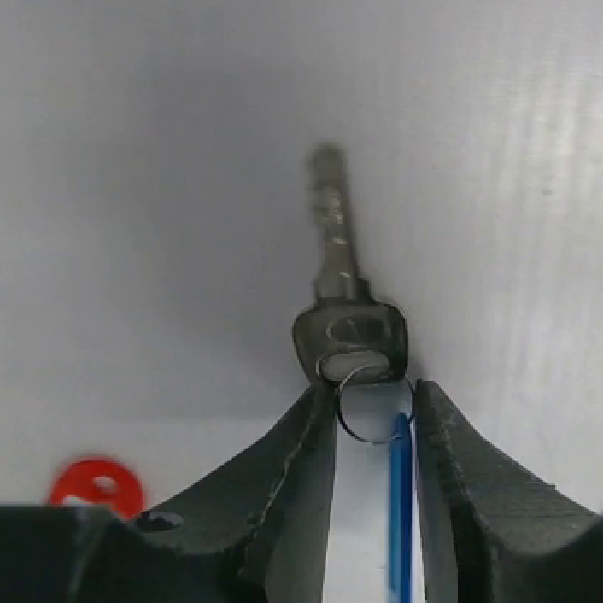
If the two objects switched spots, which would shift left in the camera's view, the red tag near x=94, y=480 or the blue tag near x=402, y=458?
The blue tag.
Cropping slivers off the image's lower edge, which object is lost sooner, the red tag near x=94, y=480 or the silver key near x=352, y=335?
The red tag.
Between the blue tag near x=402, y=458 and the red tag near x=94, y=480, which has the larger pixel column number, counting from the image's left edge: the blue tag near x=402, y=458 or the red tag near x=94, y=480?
The blue tag.
